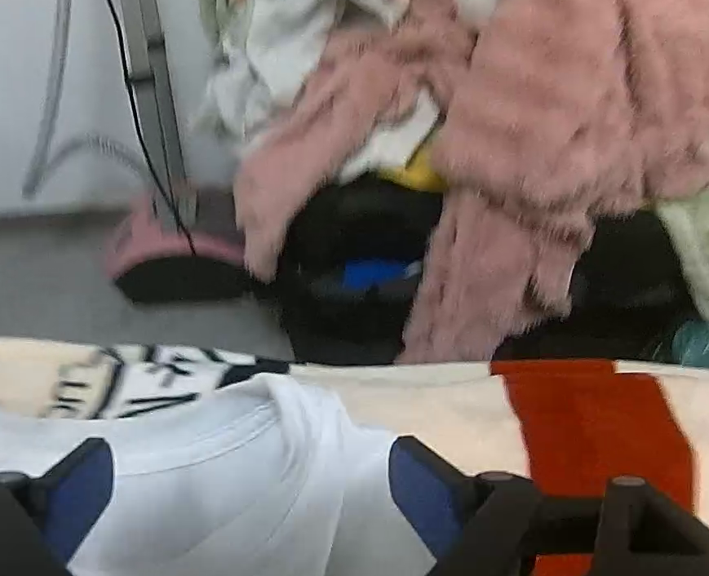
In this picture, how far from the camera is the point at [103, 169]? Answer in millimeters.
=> ~1370 millimeters.
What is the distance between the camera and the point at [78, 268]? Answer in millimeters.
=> ~1333 millimeters.
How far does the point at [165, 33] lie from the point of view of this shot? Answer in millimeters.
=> ~1093 millimeters.
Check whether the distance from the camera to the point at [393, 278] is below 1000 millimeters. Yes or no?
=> Yes.
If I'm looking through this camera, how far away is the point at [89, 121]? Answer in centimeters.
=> ~126.3 centimeters.
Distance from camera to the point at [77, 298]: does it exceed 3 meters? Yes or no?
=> No.
